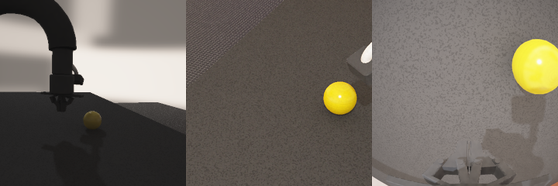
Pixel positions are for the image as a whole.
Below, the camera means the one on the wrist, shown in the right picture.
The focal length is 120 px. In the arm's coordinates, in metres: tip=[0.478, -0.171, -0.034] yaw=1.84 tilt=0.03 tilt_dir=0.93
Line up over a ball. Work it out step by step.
Ball: pixel (538, 66)
Where the gripper would land: (467, 107)
Offset right in the picture ≈ 0.056 m
Offset up in the picture ≈ 0.072 m
Picture right, in the arm's axes = (cos(yaw), sin(yaw)) = (cos(1.84), sin(1.84)) = (-0.266, 0.964)
Picture up, in the arm's axes = (-sin(yaw), cos(yaw)) = (-0.964, -0.266)
Move = offset right * picture right + offset up * picture up = 0.056 * (-0.266, 0.964) + 0.072 * (-0.964, -0.266) = (-0.084, 0.035) m
New position = tip + move = (0.478, -0.171) + (-0.084, 0.035) = (0.394, -0.136) m
Distance to move = sqrt((-0.084)^2 + 0.035^2) = 0.091 m
Lined up before the move (within 0.02 m)? 0.091 >= 0.02, so no
